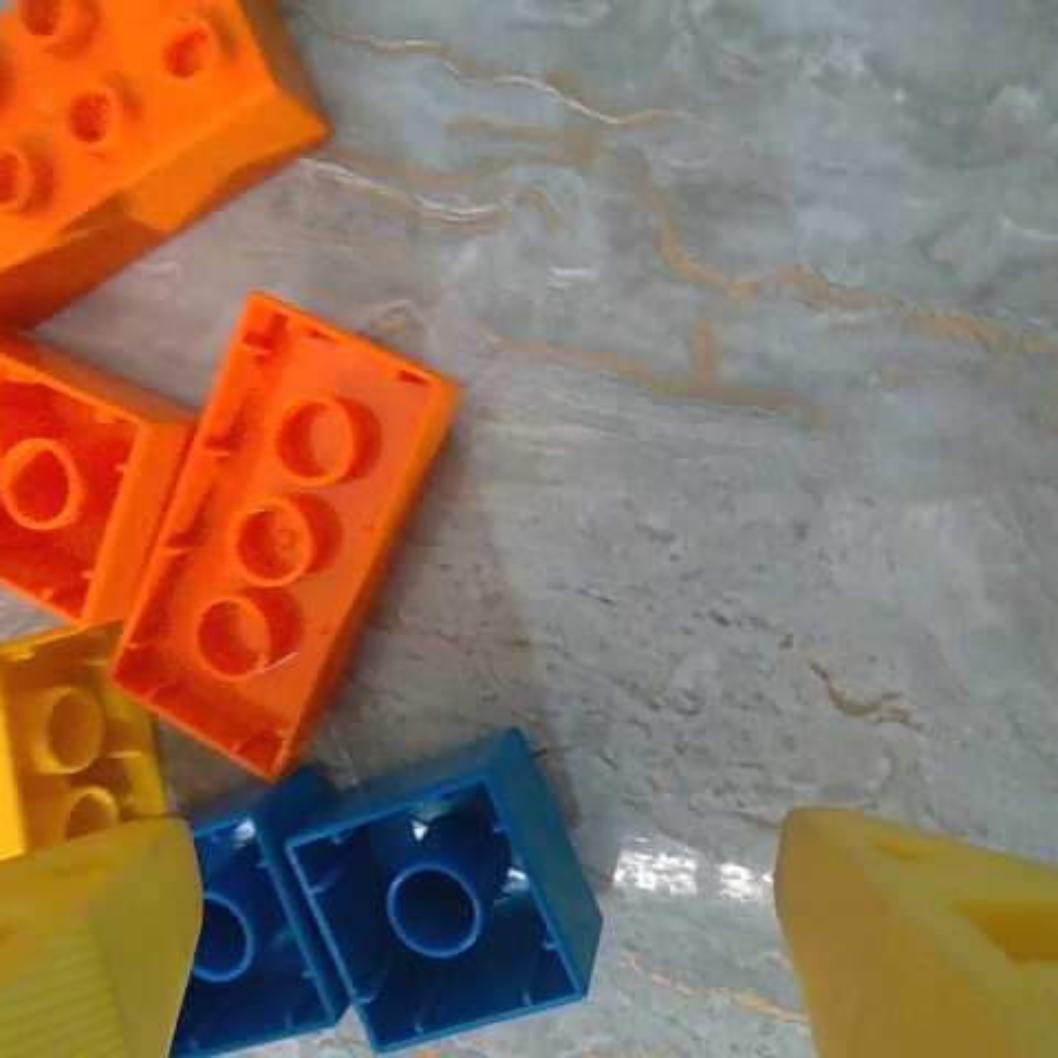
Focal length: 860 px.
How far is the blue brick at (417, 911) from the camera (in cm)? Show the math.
Real span: about 3.6 cm
Endpoints: (330, 947), (572, 850)
Apparent span = sqrt((572 - 330)^2 + (947 - 850)^2) = 261 px
Distance from the camera = focal length * real span / apparent span = 860 * 3.6 / 261 = 11.9 cm
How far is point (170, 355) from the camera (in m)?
0.14
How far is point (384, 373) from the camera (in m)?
0.12
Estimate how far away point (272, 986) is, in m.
0.13
